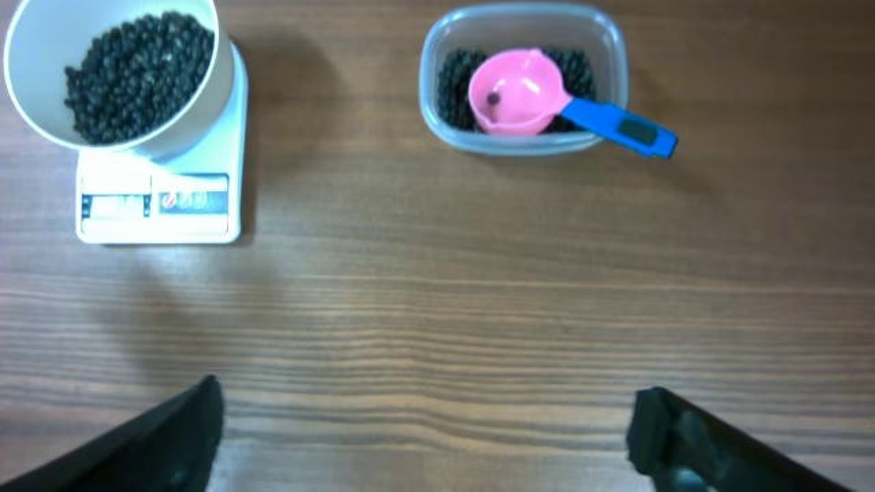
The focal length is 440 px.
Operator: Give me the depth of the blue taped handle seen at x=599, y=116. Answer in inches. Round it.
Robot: 13 in
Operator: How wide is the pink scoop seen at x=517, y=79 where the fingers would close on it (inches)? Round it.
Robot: 3 in
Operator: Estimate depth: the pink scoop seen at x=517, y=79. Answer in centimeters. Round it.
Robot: 38 cm
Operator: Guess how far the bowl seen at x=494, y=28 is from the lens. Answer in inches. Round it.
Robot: 14 in
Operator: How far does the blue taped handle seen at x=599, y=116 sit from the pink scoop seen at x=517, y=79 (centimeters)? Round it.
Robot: 9 cm
